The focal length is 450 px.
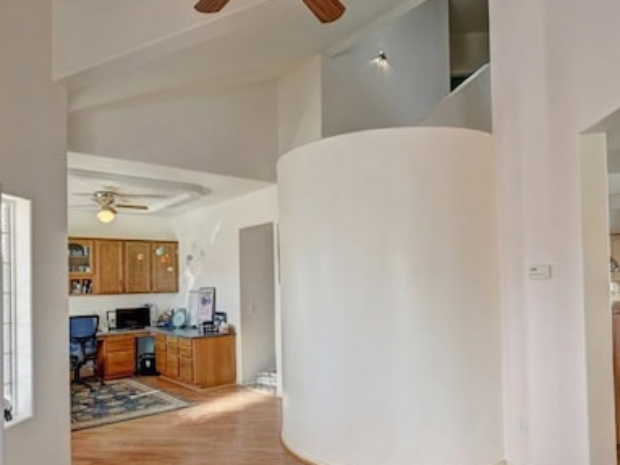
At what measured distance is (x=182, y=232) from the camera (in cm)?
825

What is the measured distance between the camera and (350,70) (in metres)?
5.97

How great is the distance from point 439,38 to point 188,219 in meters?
4.95

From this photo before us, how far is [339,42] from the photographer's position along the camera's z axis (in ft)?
17.6

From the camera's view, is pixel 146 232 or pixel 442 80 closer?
pixel 442 80

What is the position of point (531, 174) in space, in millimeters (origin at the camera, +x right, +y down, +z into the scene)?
(1676, -426, 3481)

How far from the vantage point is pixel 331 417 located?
3.55 m

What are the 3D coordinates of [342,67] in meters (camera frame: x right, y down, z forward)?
(0.40, -2.05, 5.88)

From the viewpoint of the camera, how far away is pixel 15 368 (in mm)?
3063

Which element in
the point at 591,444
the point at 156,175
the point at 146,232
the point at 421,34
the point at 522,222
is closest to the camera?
the point at 591,444

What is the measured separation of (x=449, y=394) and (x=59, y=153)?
3540 mm

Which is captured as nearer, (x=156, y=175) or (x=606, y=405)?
(x=606, y=405)

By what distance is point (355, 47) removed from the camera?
6031 millimetres

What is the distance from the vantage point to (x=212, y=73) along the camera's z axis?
15.7 ft

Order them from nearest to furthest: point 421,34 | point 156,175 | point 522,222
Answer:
point 522,222
point 156,175
point 421,34

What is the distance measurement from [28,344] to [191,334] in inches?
140

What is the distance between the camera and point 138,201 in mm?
7079

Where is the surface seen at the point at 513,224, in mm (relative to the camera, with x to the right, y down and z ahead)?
(1595, -49, 3564)

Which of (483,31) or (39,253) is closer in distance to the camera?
(39,253)

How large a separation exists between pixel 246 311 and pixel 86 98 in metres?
3.62

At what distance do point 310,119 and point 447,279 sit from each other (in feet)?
10.1

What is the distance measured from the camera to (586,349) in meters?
2.94

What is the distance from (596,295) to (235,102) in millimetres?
4457
